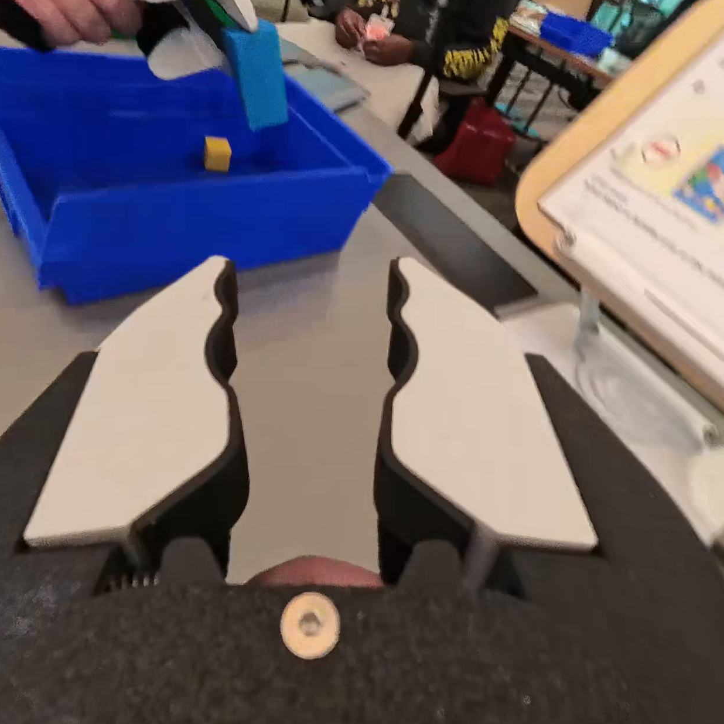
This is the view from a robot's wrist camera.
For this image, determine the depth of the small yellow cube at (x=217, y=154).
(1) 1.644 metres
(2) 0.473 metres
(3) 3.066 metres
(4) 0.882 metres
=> 2
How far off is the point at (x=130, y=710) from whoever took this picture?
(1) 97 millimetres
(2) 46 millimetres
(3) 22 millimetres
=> 2
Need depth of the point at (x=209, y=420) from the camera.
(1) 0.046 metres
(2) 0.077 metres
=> 2
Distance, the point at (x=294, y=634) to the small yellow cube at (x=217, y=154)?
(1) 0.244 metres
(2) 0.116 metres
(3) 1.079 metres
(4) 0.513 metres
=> 4
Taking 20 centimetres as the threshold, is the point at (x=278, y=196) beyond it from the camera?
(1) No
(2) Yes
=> 2
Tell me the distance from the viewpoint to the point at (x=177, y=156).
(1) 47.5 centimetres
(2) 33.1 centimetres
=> 1
